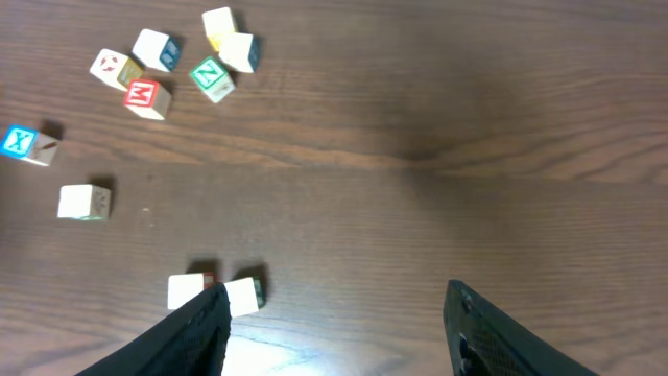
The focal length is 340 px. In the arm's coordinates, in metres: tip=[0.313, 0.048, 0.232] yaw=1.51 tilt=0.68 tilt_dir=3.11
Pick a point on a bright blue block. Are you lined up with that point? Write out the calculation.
Bright blue block: at (19, 139)
Where the gripper would land if it went straight down: (339, 285)
Offset right in the picture ≈ -0.323 m
Offset up in the picture ≈ 0.141 m
Picture right, in the arm's axes = (cos(yaw), sin(yaw)) = (cos(1.51), sin(1.51)) = (0.061, 0.998)
Picture up, in the arm's axes = (-sin(yaw), cos(yaw)) = (-0.998, 0.061)
Move = offset right × picture right + offset up × picture up = -0.323 × (0.061, 0.998) + 0.141 × (-0.998, 0.061) = (-0.160, -0.314) m
Target = tip + move = (0.313, 0.048) + (-0.160, -0.314) = (0.153, -0.266) m
Distance to move = √((-0.160)² + (-0.314)²) = 0.352 m
Lined up (within 0.02 m)? 0.352 ≥ 0.02, so no
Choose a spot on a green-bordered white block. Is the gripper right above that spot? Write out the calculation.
Green-bordered white block: at (212, 78)
Where the gripper would land if it went straight down: (339, 285)
Offset right in the picture ≈ -0.130 m
Offset up in the picture ≈ 0.205 m
Picture right, in the arm's axes = (cos(yaw), sin(yaw)) = (cos(1.51), sin(1.51)) = (0.061, 0.998)
Picture up, in the arm's axes = (-sin(yaw), cos(yaw)) = (-0.998, 0.061)
Move = offset right × picture right + offset up × picture up = -0.130 × (0.061, 0.998) + 0.205 × (-0.998, 0.061) = (-0.213, -0.117) m
Target = tip + move = (0.313, 0.048) + (-0.213, -0.117) = (0.100, -0.069) m
Distance to move = √((-0.213)² + (-0.117)²) = 0.243 m
Lined up (within 0.02 m)? 0.243 ≥ 0.02, so no
